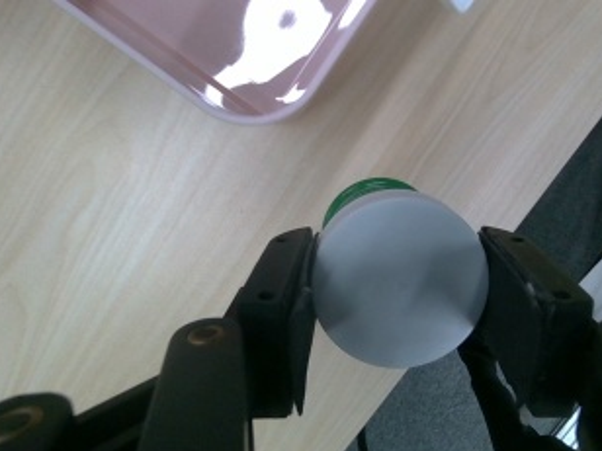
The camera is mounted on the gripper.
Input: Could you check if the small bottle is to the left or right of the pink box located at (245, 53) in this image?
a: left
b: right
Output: b: right
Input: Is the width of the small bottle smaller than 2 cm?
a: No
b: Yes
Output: a: No
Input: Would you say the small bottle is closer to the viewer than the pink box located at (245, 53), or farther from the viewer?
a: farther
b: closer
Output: b: closer
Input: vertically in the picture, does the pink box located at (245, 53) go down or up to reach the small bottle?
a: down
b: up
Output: a: down
